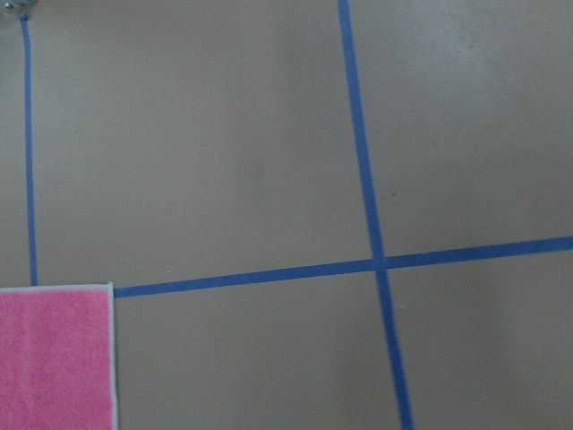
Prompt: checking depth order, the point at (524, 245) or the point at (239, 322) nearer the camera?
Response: point at (524, 245)

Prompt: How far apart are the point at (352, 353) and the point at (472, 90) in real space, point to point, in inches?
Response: 9.3

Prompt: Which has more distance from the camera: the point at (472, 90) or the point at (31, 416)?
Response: point at (31, 416)

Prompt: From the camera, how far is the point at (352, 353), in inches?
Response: 13.7

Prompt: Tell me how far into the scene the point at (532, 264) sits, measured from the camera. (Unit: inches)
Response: 12.1

